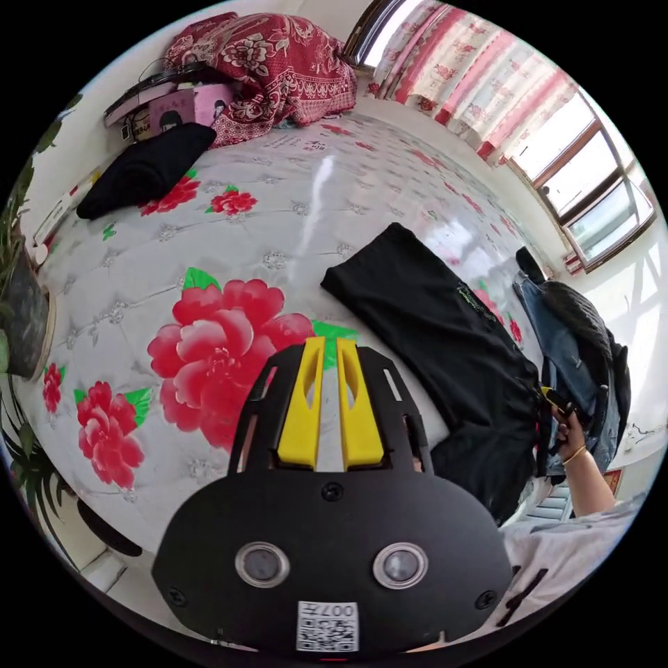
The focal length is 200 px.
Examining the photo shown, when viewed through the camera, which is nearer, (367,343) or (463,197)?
(367,343)

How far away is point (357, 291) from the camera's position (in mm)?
249

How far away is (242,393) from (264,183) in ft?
1.271

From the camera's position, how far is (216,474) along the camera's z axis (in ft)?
0.496

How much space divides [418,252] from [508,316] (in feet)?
1.219

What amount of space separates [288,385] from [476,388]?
34.8 cm

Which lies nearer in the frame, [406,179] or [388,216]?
[388,216]

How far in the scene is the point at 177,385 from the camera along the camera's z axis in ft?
0.546

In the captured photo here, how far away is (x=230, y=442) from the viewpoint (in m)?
0.168

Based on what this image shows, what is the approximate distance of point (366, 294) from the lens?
0.824 feet

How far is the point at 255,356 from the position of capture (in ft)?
0.666

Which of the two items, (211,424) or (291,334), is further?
(291,334)

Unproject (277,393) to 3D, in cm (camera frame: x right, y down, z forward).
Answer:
(-2.6, 2.3, 8.2)

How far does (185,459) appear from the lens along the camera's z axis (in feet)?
0.475

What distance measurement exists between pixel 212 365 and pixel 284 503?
0.188m

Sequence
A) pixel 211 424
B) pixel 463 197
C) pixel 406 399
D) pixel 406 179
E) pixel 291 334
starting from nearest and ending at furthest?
pixel 406 399
pixel 211 424
pixel 291 334
pixel 406 179
pixel 463 197

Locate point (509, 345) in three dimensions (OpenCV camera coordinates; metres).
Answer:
(0.420, 0.012, 0.361)

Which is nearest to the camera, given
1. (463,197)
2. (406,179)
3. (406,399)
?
(406,399)

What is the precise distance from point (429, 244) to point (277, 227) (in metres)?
0.334

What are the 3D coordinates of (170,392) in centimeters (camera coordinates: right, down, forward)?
(-18.0, 5.7, 16.1)

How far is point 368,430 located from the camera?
6.9 cm

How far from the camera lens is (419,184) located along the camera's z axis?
1.756ft

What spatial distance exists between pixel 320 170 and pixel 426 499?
1.871 ft
